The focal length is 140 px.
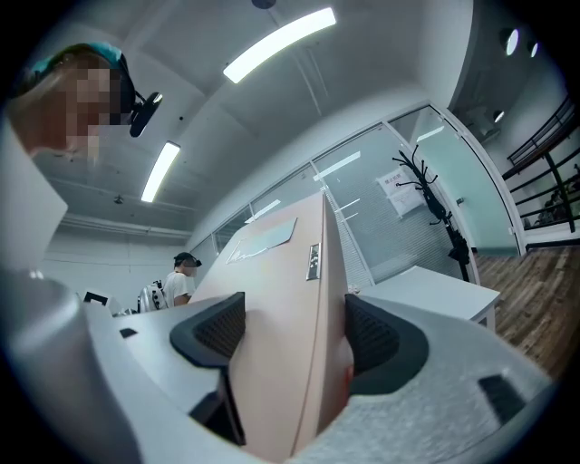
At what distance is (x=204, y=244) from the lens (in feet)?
8.051

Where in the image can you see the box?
(285, 354)

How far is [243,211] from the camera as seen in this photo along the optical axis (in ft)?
6.751

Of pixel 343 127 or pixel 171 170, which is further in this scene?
pixel 171 170

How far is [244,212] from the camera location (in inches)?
80.50

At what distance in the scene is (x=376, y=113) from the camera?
1.268 m

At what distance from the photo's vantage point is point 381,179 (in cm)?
122.0

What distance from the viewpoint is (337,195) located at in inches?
56.76

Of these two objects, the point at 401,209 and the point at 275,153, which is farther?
the point at 275,153

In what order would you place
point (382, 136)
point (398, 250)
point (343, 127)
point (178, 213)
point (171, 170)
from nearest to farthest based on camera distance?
1. point (398, 250)
2. point (382, 136)
3. point (343, 127)
4. point (171, 170)
5. point (178, 213)

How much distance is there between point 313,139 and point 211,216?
2220 mm

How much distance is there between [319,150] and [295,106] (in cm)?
111.3

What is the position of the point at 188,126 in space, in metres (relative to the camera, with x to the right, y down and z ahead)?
(-1.570, -1.548, 1.472)

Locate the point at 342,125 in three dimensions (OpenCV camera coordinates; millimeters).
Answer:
(670, -1350, 1475)

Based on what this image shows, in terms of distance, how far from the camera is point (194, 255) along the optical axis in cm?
260.6

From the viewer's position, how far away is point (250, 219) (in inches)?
77.46

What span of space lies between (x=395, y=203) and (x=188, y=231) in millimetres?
3772

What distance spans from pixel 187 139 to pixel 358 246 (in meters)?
3.000
